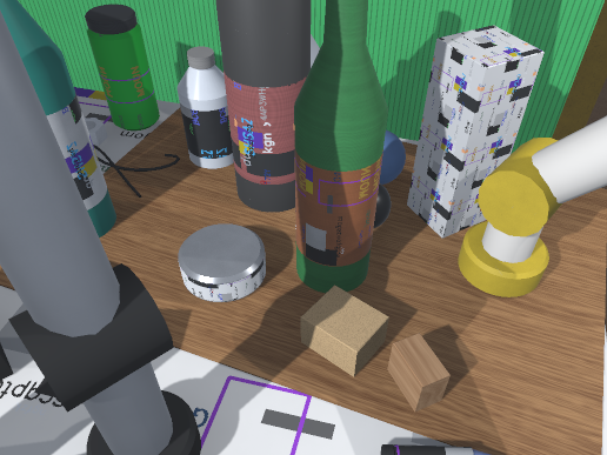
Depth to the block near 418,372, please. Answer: It's about 41.7 cm away.
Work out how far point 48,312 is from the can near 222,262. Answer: That's roughly 25.5 cm.
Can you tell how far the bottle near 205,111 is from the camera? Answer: Its depth is about 64.0 cm.
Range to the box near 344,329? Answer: Maybe 45.3 cm.
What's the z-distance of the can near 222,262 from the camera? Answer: That's 51.9 cm.
